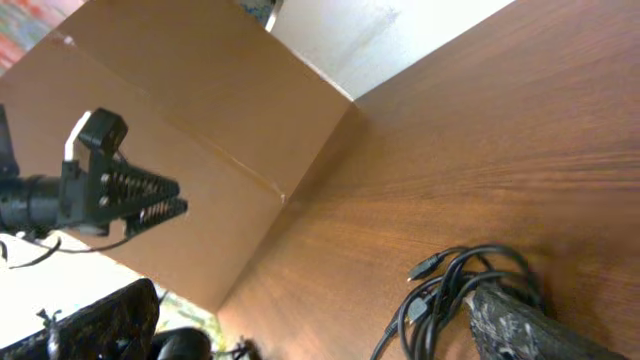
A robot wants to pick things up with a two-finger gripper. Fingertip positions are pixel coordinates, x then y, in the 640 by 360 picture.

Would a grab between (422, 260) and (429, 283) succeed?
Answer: Yes

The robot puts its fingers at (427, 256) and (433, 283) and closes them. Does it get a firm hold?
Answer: Yes

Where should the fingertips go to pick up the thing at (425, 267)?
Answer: [[427, 255], [428, 287]]

